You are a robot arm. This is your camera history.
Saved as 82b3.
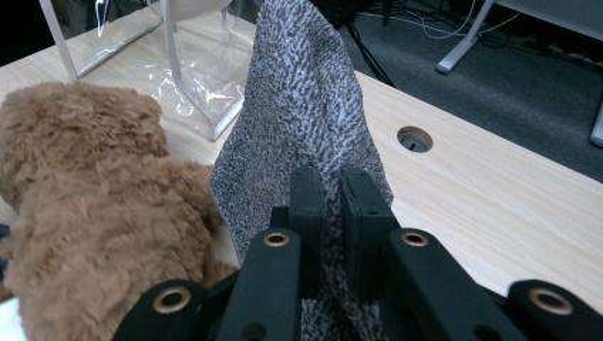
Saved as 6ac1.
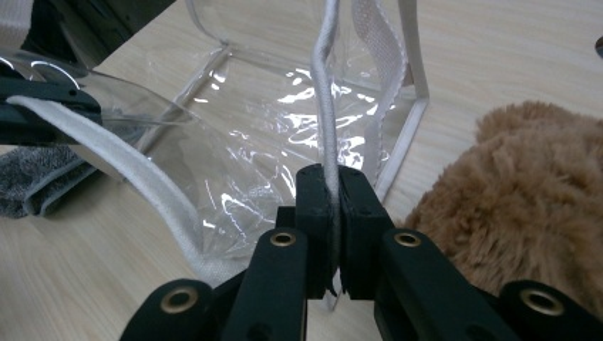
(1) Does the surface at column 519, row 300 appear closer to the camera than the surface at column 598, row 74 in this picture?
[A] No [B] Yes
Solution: [B] Yes
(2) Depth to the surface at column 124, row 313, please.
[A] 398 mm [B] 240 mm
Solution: [B] 240 mm
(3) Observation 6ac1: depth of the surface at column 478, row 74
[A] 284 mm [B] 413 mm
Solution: [A] 284 mm
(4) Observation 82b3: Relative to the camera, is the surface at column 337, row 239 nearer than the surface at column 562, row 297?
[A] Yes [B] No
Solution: [B] No
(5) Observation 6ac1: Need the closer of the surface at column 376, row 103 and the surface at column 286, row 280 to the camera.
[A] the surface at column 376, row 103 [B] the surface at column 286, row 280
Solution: [B] the surface at column 286, row 280
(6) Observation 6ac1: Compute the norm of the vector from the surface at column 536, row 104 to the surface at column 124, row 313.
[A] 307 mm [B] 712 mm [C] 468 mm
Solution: [A] 307 mm
